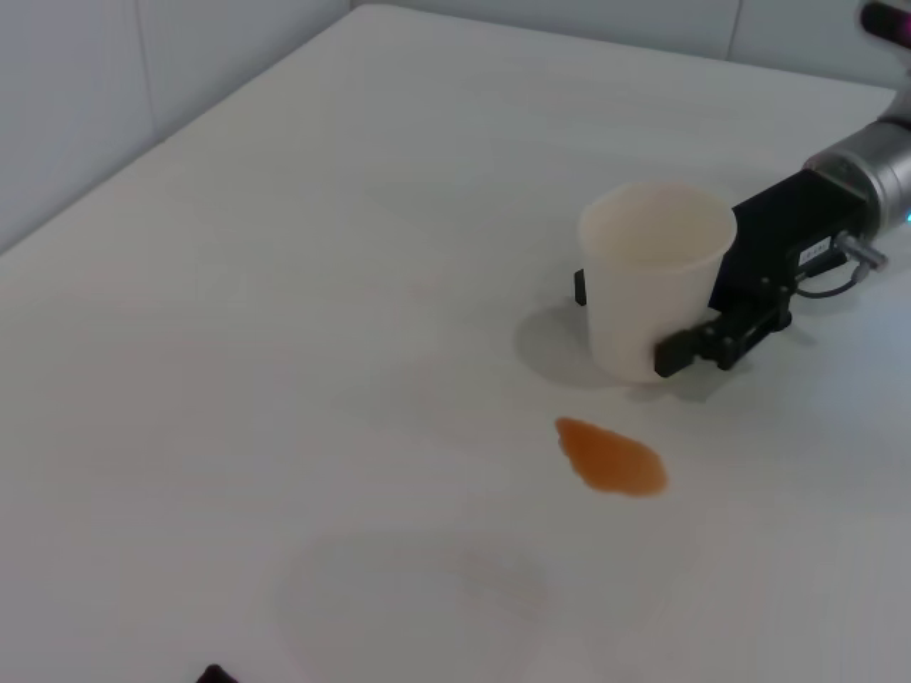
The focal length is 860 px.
The real-world length of the cup comes to approximately 97 mm.
The breadth of the cup is about 62 mm.
